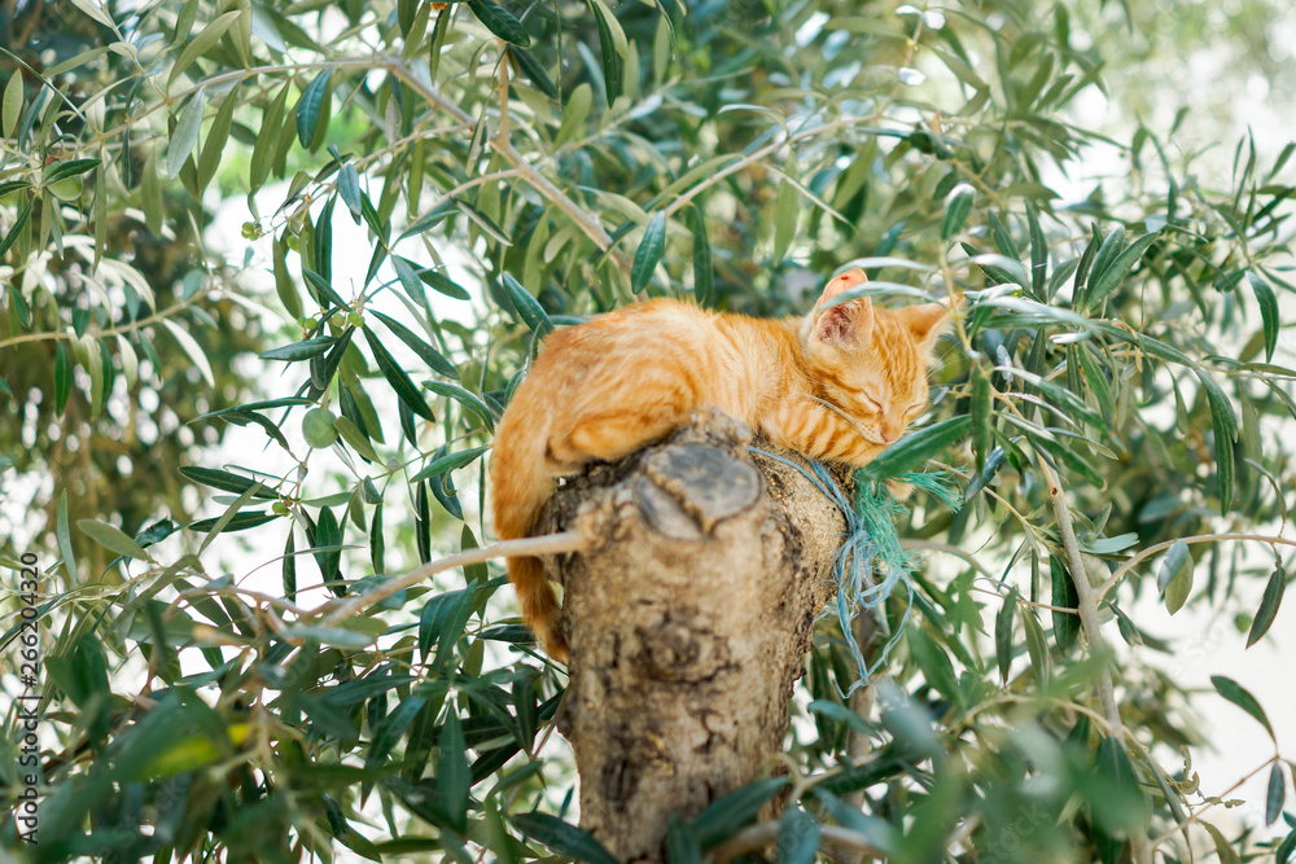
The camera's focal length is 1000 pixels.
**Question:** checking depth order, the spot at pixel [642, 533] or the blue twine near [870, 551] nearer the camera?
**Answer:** The spot at pixel [642, 533] is closest.

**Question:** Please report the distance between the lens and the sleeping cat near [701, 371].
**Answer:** Close to 55 centimeters.

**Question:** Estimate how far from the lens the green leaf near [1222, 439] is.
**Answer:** Close to 55 centimeters.

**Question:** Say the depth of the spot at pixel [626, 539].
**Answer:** Around 45 centimeters.

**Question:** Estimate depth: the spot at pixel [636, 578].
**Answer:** Around 46 centimeters.

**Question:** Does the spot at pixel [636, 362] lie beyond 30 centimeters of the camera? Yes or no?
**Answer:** yes

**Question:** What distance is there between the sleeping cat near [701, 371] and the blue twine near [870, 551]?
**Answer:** Best guess: 14 centimeters.

